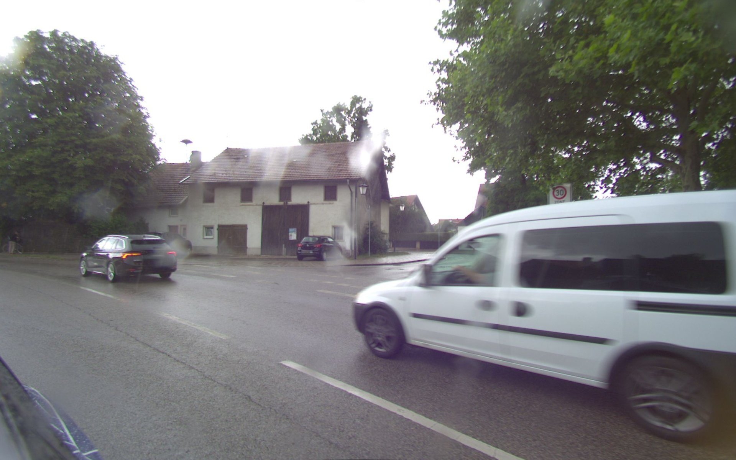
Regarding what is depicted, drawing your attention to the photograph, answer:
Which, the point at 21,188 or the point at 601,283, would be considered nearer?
the point at 601,283

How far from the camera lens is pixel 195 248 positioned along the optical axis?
28869 millimetres

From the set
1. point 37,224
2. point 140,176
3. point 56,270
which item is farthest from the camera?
point 37,224

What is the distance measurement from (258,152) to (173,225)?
9.05m

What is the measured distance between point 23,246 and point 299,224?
19706mm

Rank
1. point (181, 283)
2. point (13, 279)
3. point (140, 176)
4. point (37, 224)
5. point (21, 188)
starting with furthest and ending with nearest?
point (37, 224), point (140, 176), point (21, 188), point (13, 279), point (181, 283)

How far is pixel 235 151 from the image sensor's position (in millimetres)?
34110

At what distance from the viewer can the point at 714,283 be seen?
273 centimetres

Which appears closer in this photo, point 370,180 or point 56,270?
point 56,270

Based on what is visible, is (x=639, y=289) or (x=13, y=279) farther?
(x=13, y=279)

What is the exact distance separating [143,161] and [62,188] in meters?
5.21

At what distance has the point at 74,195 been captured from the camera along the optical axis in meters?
23.4

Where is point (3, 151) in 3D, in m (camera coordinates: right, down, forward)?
(-21.86, -4.60, 23.31)

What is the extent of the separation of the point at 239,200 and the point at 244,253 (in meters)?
3.81

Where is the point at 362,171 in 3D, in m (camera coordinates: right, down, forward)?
(-0.02, -3.82, 26.39)

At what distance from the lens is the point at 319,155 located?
1209 inches

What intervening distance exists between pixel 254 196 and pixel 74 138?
1123cm

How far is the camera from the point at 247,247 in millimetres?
27936

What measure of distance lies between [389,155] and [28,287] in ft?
110

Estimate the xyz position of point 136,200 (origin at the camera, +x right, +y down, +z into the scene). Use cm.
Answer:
(-1790, -219, 3032)

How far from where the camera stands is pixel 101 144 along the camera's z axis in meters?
23.9

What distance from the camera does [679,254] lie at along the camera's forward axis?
8.95 feet

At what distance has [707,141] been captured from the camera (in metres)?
10.0
